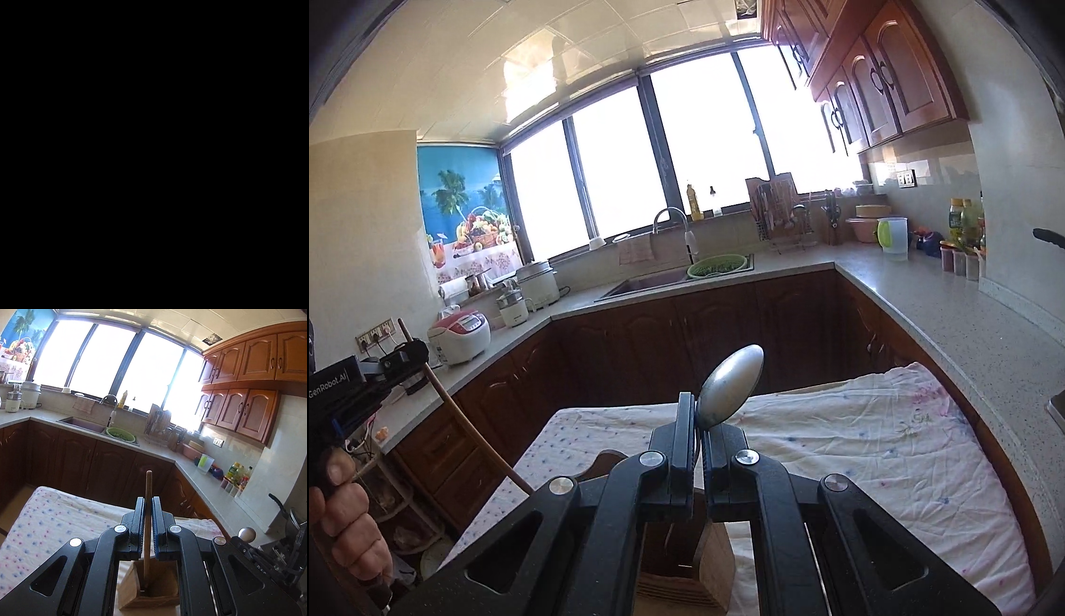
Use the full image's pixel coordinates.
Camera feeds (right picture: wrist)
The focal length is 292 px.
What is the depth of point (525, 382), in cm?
121.0
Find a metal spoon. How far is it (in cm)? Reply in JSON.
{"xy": [729, 385], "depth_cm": 10.1}
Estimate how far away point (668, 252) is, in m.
1.744
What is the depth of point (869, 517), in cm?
4.9
